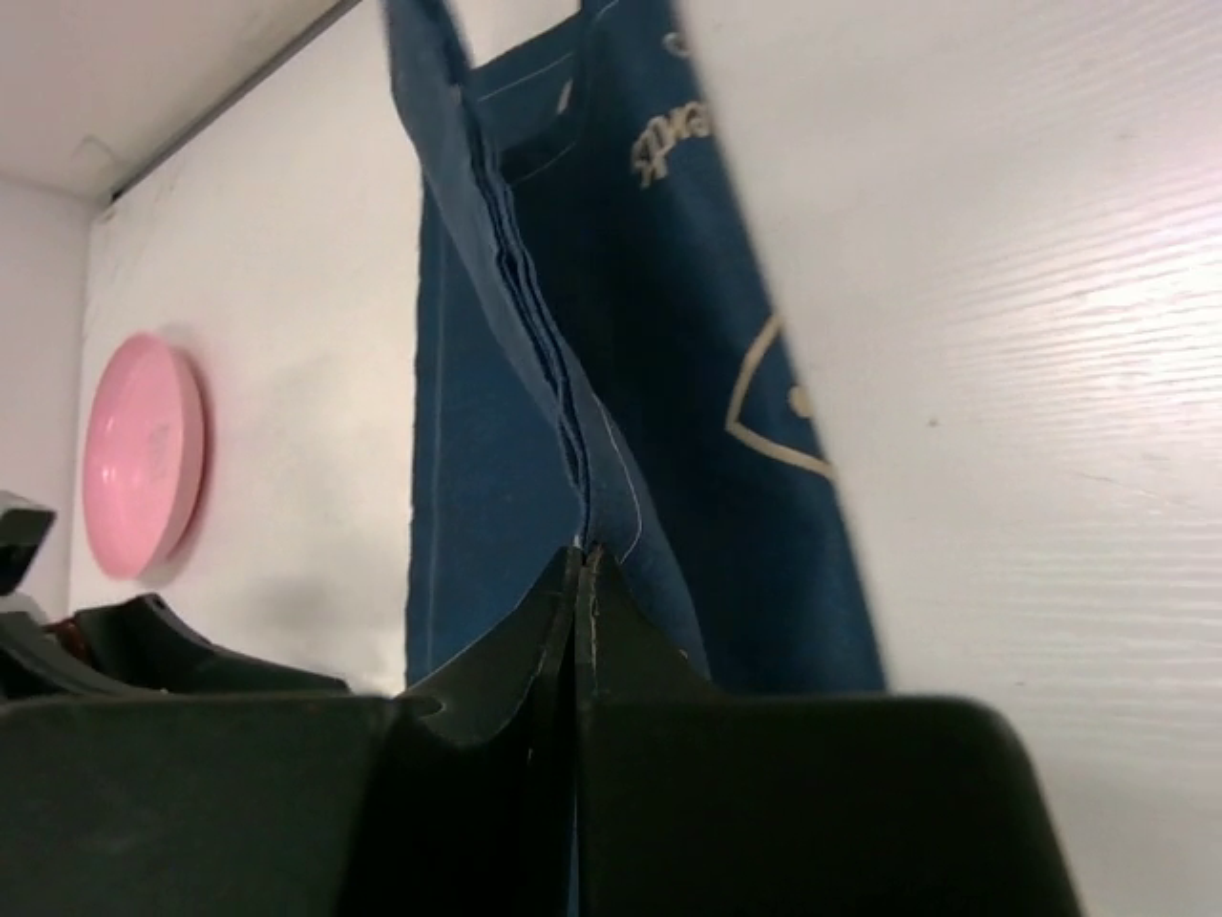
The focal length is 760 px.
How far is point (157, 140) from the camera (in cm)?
67.6
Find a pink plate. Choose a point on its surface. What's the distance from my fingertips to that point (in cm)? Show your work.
Where the fingertips would meet: pixel (588, 561), depth ≈ 14.9 cm
Pink plate: pixel (142, 469), depth ≈ 63.3 cm
Forward = object depth − fingertip depth = 63.3 − 14.9 = 48.4 cm
Right of the fingertips ≈ -39.5 cm
Down from the fingertips ≈ -1.5 cm
Distance = √(forward² + right² + down²) = √(48.4² + (-39.5)² + (-1.5)²) = 62.5 cm
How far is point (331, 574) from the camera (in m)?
0.449
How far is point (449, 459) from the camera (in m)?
0.389
